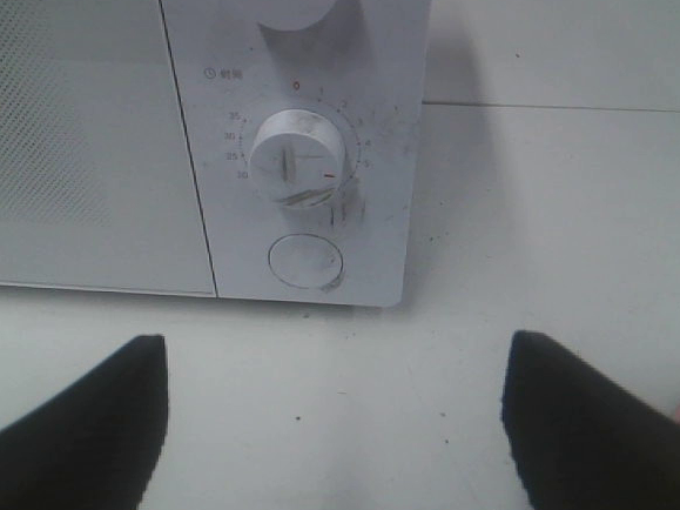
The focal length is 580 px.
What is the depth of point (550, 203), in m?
0.40
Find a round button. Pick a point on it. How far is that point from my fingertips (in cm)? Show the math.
Where the fingertips would meet: at (337, 374), depth ≈ 12.0 cm
Round button: at (307, 262), depth ≈ 27.9 cm
Ahead = object depth − fingertip depth = 27.9 − 12.0 = 15.9 cm
Right of the fingertips ≈ -1.4 cm
Down from the fingertips ≈ -1.2 cm
Total distance = √(ahead² + right² + down²) = √(15.9² + (-1.4)² + (-1.2)²) = 16.0 cm
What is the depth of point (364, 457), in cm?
25.3
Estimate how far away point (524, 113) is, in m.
0.50
